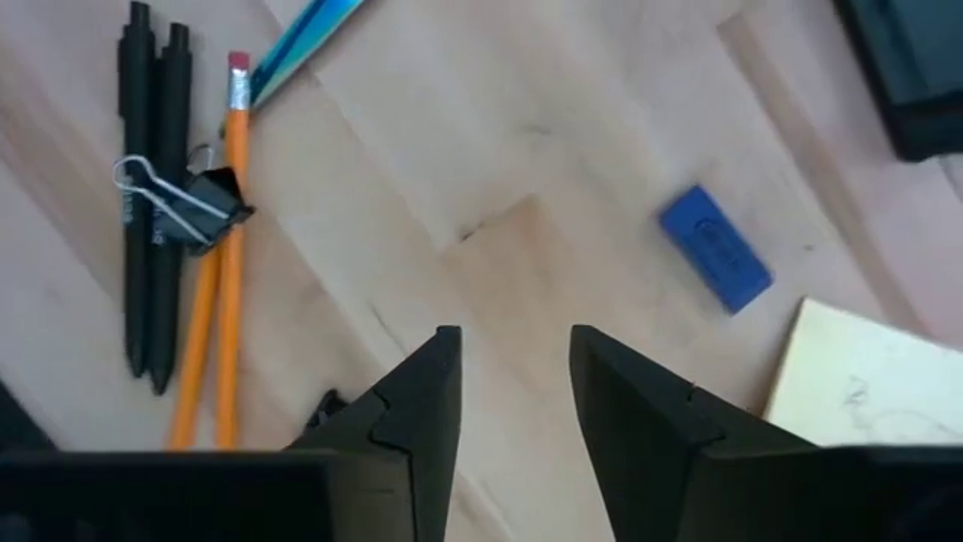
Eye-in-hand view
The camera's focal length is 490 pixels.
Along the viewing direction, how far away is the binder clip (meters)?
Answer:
0.175 meters
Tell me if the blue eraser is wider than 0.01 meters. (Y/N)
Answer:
Y
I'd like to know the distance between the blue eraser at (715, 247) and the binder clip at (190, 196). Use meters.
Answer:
0.195 meters
